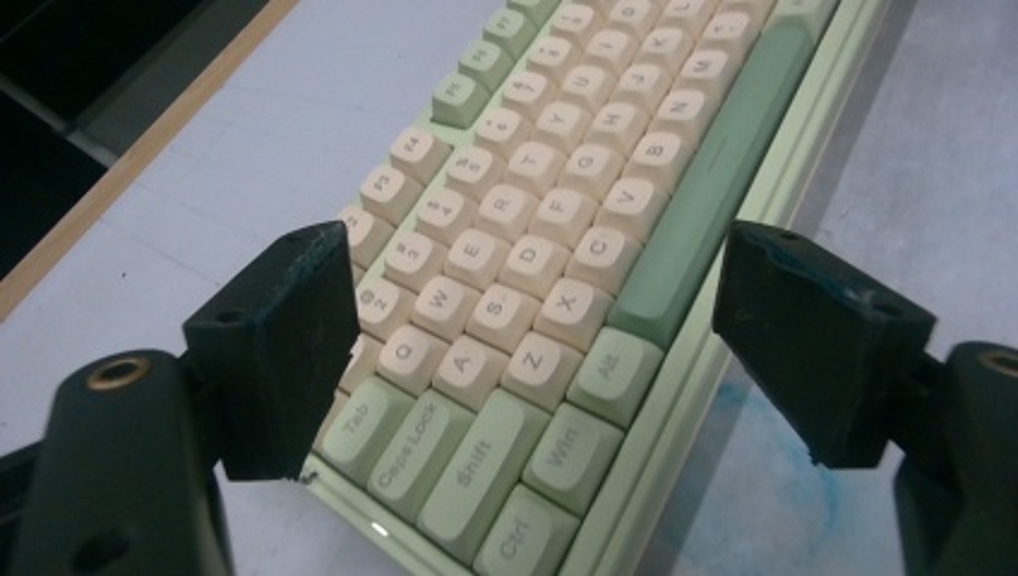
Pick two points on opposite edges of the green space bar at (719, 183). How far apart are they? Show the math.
Actual size ≈ 1.7 cm
Edges: (689, 169), (743, 195)
Apparent size = √((743 - 689)² + (195 - 169)²) = 60 px
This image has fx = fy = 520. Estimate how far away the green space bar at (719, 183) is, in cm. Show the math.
Distance = focal length · actual size / apparent size = 520 · 1.7 / 60 = 14.7 cm
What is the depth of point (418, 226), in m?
0.176
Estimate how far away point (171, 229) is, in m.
0.296
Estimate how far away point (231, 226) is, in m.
0.276
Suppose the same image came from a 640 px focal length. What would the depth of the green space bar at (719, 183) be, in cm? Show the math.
Distance = focal length · actual size / apparent size = 640 · 1.7 / 60 = 18.1 cm
